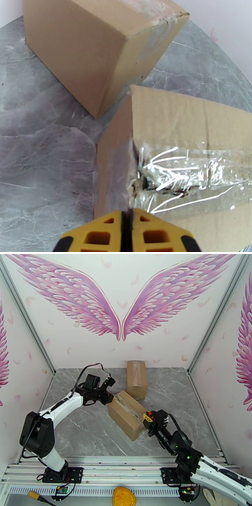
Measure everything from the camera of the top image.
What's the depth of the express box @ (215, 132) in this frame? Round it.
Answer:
About 5 in
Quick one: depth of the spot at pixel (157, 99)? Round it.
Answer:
About 5 in
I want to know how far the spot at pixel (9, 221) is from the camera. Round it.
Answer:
About 7 in
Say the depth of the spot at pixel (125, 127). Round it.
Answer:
About 5 in
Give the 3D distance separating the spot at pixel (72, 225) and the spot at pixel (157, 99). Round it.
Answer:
About 8 in
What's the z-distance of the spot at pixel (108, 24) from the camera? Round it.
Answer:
About 5 in
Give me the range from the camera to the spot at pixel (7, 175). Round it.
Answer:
About 8 in
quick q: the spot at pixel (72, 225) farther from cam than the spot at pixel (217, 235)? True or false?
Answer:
True
